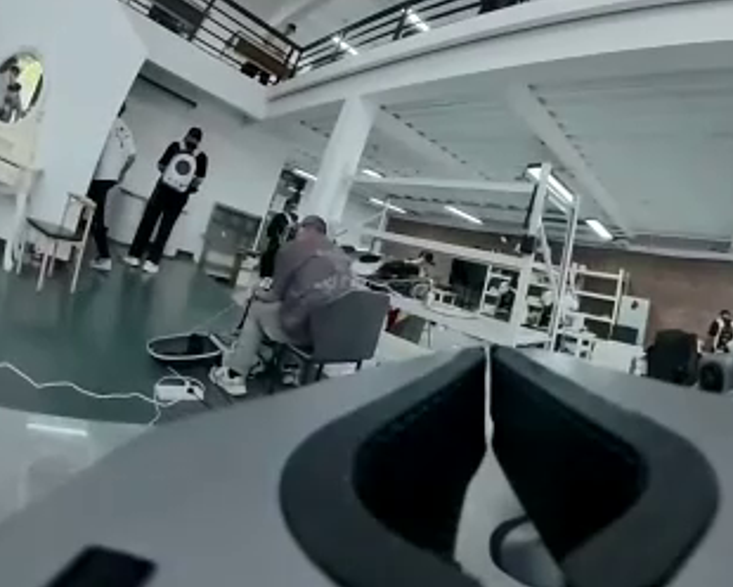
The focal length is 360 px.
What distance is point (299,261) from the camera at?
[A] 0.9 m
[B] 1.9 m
B
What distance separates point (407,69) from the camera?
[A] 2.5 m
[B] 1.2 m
A
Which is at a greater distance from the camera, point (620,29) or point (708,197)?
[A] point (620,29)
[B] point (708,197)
B
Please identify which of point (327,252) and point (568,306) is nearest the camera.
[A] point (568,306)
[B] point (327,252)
B
